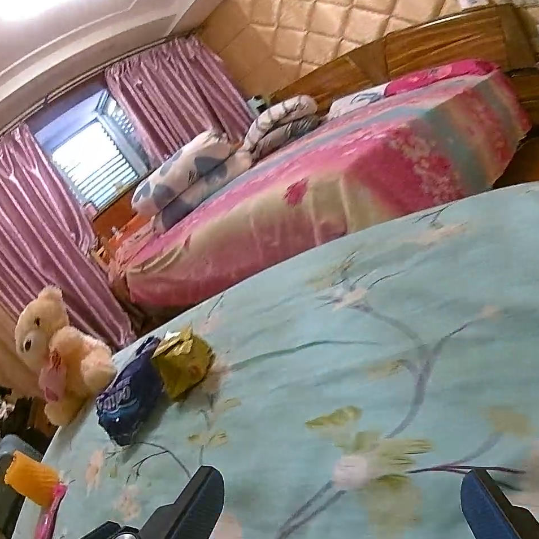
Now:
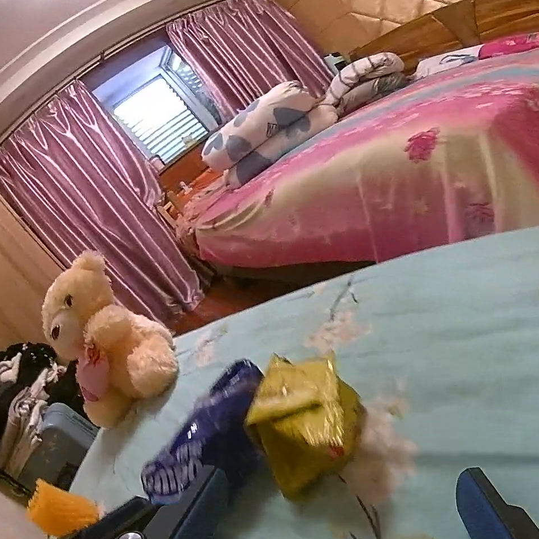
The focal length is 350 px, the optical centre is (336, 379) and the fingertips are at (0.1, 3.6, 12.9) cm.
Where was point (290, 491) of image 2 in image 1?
[174, 396]
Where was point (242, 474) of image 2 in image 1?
[153, 400]
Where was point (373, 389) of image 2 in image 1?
[220, 344]
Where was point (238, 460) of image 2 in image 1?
[149, 390]
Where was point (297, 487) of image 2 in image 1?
[178, 394]
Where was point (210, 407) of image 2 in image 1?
[134, 360]
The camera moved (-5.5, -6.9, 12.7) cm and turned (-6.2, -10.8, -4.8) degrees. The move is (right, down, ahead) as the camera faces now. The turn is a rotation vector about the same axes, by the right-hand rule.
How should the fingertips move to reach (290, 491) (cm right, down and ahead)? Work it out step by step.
In image 1: (174, 396)
Lens distortion: large, but it mostly cancels out here
Corrected for the turn = (174, 396) rotated by (6.2, 10.8, 4.8) degrees = (249, 348)
Shift in y = 348 - 491 = -143 px
Pixels from centre = 348 - 379 = -31 px
Depth = (focal length × move down - pixels from centre × move ahead) / shift = (350 × (-6.9) - (-31) × 12.7) / (-143) = (-2415 - (-393.7)) / (-143) = -2021.3 / (-143) = 14.1 cm
Right of the camera ≈ -2.0 cm
Down from the camera ≈ 4.7 cm
From the fingertips = (right, down, depth) - fingertips = (-2.0, 4.7, 14.1) - (0.1, 3.6, 12.9) = (-2.1, 1.1, 1.2) cm
Would closing now pinch that exact spot? maybe
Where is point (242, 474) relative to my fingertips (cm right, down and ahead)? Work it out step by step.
In image 1: (153, 400)
Lens distortion: large, but it mostly cancels out here
Corrected for the turn = (153, 400) rotated by (6.2, 10.8, 4.8) degrees = (231, 350)
Shift in y = 350 - 474 = -124 px
Pixels from centre = 350 - 379 = -29 px
Depth = (focal length × move down - pixels from centre × move ahead) / shift = (350 × (-6.9) - (-29) × 12.7) / (-124) = (-2415 - (-368.3)) / (-124) = -2046.7 / (-124) = 16.5 cm
Right of the camera ≈ -4.7 cm
Down from the camera ≈ 4.7 cm
From the fingertips = (right, down, depth) - fingertips = (-4.7, 4.7, 16.5) - (0.1, 3.6, 12.9) = (-4.8, 1.1, 3.6) cm
Would closing now pinch that exact spot? no
